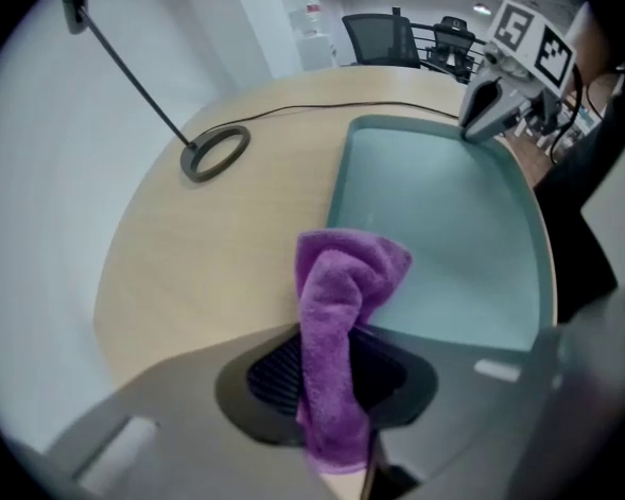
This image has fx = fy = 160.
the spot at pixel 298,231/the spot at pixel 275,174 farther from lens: the spot at pixel 275,174
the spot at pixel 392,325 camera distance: 4.2 inches
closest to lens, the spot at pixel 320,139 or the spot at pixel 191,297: the spot at pixel 191,297
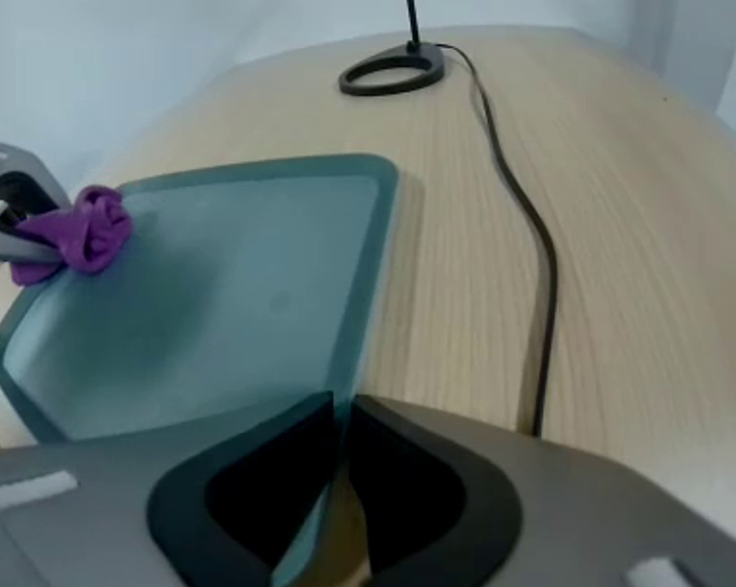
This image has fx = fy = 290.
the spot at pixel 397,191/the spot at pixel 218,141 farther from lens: the spot at pixel 218,141
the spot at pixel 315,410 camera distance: 3.8 inches
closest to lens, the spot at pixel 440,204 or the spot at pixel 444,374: the spot at pixel 444,374
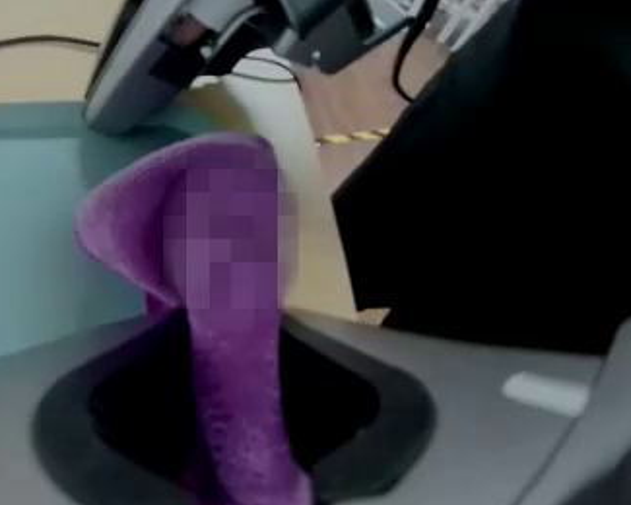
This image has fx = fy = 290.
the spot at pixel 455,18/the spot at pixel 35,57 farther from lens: the spot at pixel 455,18
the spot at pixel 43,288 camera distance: 3.6 inches
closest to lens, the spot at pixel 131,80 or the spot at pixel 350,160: the spot at pixel 131,80
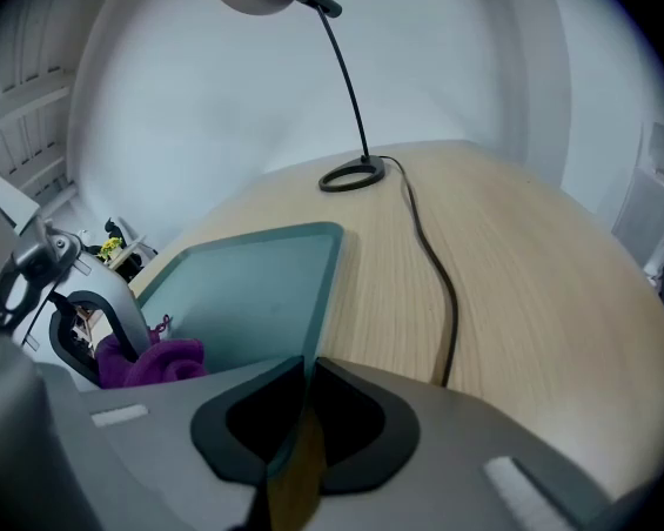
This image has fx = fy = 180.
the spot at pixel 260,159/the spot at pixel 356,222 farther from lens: the spot at pixel 260,159
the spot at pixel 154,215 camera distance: 47.7 inches
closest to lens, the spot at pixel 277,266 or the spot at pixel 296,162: the spot at pixel 277,266
